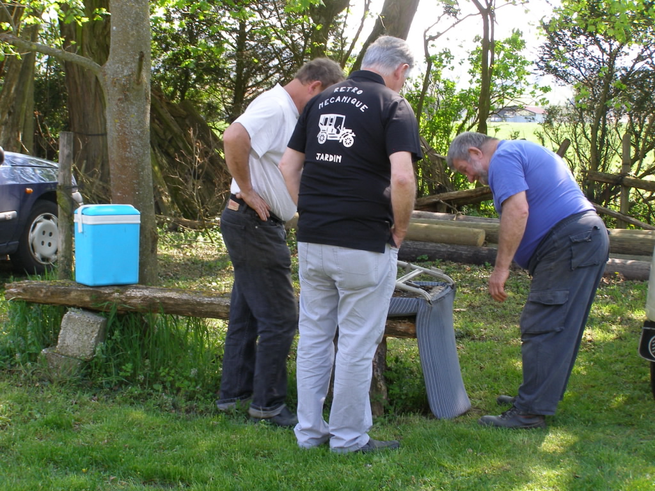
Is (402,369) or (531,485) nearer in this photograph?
(531,485)

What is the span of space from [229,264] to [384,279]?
17.4 ft

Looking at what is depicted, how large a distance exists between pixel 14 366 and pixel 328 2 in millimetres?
10624

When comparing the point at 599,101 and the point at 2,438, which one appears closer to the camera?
the point at 2,438

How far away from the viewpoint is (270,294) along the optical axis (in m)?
3.75

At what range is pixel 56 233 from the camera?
6926 millimetres

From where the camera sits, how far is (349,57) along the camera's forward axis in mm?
14305

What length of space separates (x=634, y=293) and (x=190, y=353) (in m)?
5.15

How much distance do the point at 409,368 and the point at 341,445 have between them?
1.36m

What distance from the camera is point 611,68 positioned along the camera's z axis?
1245 centimetres

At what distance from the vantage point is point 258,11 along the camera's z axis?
1334 cm

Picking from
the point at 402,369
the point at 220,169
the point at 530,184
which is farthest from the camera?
the point at 220,169

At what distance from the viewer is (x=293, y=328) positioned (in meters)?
3.87

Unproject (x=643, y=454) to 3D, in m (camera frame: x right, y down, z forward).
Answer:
(1.63, 1.08, 3.33)

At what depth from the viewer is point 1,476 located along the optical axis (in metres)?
2.95

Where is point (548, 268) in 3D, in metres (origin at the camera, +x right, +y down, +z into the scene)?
(1.27, 0.13, 3.71)

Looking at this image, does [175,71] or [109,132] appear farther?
[175,71]

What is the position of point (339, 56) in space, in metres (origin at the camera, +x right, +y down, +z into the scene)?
(0.27, -4.07, 13.92)

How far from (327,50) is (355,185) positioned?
37.2 feet

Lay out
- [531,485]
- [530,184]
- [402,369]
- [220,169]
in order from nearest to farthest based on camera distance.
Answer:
[531,485] → [530,184] → [402,369] → [220,169]

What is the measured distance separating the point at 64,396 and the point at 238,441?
1306mm

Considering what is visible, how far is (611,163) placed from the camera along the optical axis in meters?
13.1

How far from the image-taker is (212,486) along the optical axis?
2908 millimetres
